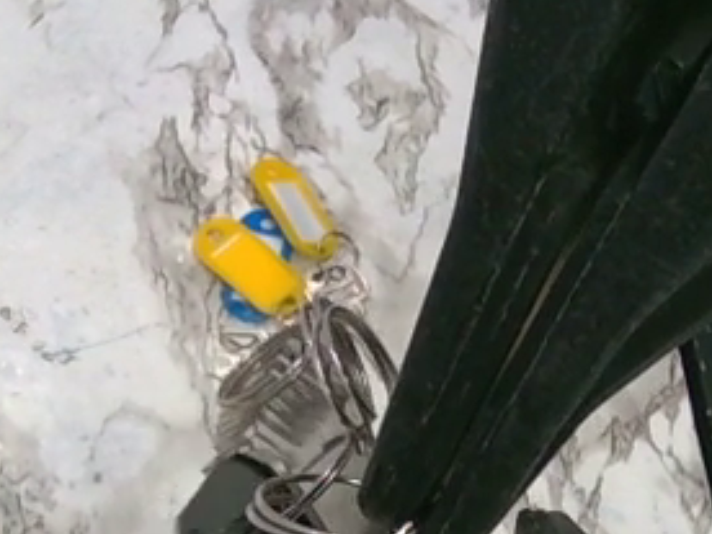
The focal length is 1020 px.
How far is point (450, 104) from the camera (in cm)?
44.3
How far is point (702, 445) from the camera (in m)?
0.42
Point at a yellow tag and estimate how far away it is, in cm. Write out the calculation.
Location: (285, 189)
Edge pixels: (260, 159), (332, 257)
Size in pixels = sqrt((332 - 260)**2 + (257 - 159)**2) = 122 px
True size ~ 5.0 cm
Distance from the camera = focal length * true size / size in pixels = 1020 * 5.0 / 122 = 41.8 cm
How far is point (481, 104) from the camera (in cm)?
9.6
